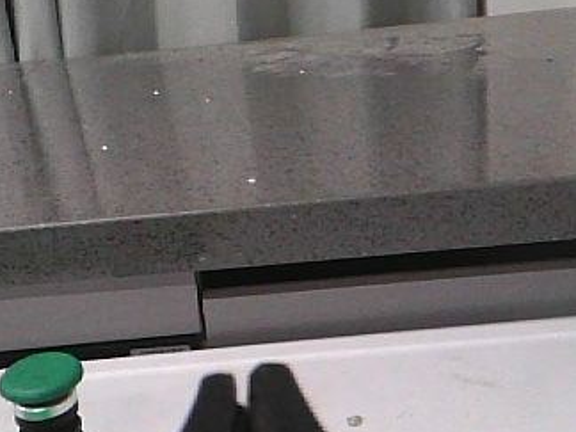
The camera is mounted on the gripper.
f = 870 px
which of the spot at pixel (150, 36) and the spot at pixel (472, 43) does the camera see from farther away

spot at pixel (150, 36)

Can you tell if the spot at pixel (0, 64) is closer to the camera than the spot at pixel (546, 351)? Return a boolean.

false

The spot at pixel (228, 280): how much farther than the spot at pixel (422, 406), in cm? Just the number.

7.7

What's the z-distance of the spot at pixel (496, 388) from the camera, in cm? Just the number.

50.5

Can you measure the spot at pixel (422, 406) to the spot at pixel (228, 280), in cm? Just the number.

15.0

